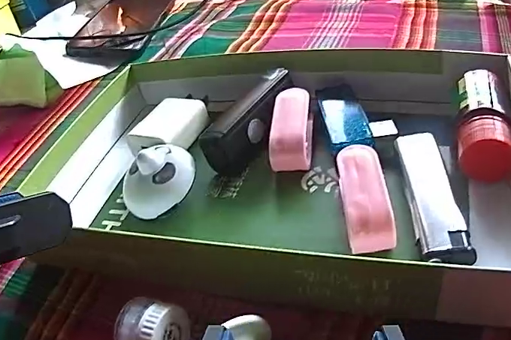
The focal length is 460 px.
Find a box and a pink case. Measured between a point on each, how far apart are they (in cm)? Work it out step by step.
Box: pixel (261, 212), depth ≈ 21.8 cm
Pink case: pixel (361, 179), depth ≈ 18.8 cm
Gap in the image plane ≈ 4.5 cm
Depth gap = 21.8 - 18.8 = 3.0 cm
Straight-line distance = √(gap in the image plane² + depth gap²) = √(4.5² + 3.0²) = 5.4 cm
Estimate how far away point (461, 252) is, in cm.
17.2
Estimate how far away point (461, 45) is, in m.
0.31
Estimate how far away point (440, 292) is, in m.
0.15
